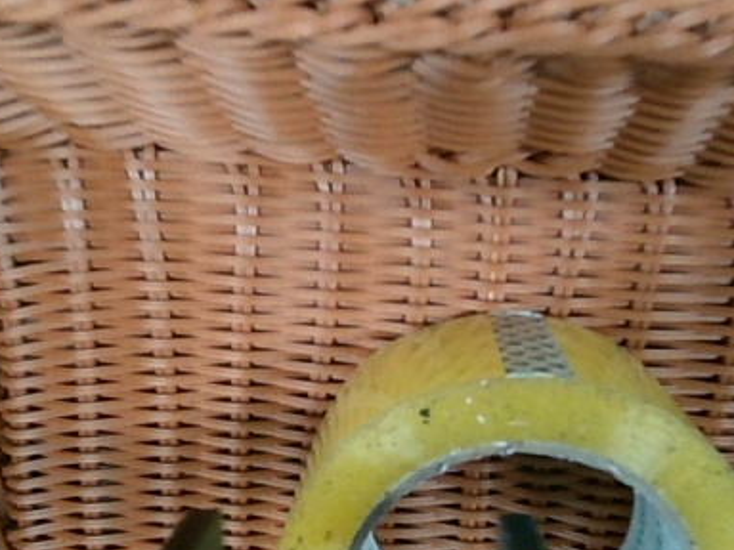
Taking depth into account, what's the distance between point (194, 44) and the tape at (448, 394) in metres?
About 0.087 meters.
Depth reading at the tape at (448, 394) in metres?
About 0.155 meters.
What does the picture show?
A roll of yellowish tape sits in a brown woven basket, with two dark, blurry gripper tips at the bottom edge.
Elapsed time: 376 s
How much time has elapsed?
The elapsed time is 376 s.
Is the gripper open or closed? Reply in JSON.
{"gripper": "open"}
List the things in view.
A woven basket, a roll of tape and the tips of a gripper are in view.
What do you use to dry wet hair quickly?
A hair dryer
